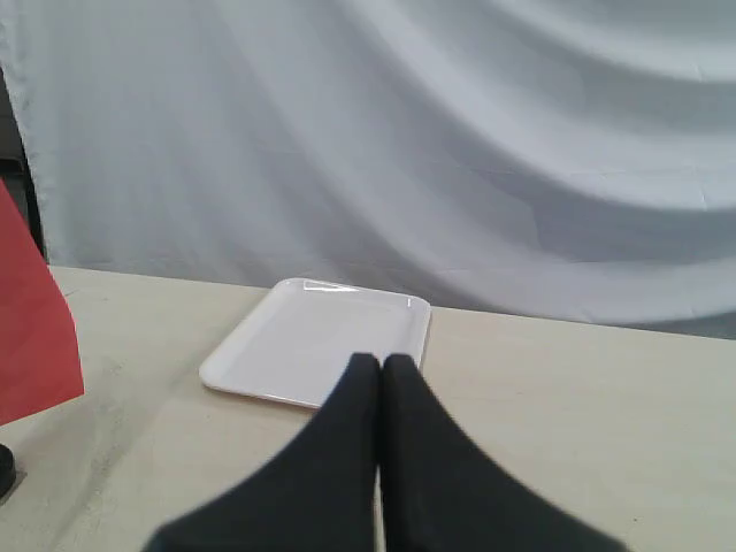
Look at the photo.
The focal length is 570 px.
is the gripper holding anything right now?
no, nothing visible

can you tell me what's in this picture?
dark gripper fingers point toward a white tray on a pale tabletop, with a whitish-grey curtain behind it and part of a red object at the left edge.

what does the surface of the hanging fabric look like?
it's plain with soft folds and ripples and no printed pattern.

Camera-to-tray at (311, 338) range (centimeters)? Just the number.
61.3

